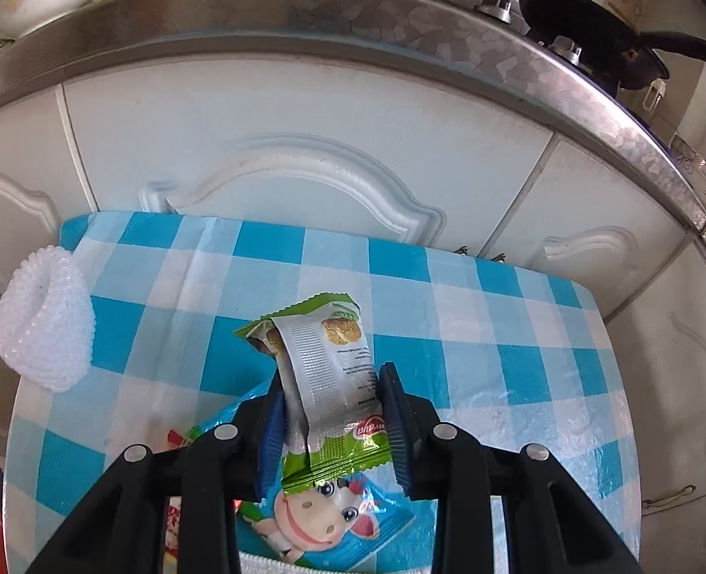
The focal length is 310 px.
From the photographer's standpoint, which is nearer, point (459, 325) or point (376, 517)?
point (376, 517)

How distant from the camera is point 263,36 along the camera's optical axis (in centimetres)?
13.2

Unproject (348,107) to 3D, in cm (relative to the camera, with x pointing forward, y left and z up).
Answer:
(19.2, 0.2, 12.5)

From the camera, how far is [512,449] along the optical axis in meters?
0.193

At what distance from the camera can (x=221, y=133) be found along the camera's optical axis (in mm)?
197

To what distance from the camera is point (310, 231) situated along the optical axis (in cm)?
27.1

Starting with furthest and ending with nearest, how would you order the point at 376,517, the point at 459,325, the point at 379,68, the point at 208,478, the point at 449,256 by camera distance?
the point at 449,256
the point at 459,325
the point at 379,68
the point at 376,517
the point at 208,478

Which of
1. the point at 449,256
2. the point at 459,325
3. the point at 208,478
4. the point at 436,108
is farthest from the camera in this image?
the point at 449,256

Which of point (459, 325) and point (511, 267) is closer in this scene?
point (459, 325)

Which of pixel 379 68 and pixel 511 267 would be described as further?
pixel 511 267

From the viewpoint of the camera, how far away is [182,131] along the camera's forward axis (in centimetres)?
18.9

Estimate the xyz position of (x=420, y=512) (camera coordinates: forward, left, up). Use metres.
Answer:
(0.155, -0.045, -0.140)

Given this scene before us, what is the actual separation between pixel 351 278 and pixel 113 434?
21.1 cm

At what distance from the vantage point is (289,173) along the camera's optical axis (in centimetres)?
23.4

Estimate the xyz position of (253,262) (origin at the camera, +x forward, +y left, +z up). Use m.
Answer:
(0.237, 0.078, 0.019)

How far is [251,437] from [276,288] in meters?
0.161

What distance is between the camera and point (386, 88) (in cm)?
18.1

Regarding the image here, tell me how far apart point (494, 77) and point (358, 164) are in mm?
124

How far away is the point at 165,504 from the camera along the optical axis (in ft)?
0.188

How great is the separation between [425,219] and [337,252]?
9.0 cm

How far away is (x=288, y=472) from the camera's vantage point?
95mm

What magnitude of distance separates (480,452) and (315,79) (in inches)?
8.52

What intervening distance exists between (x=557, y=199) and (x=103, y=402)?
42.0cm
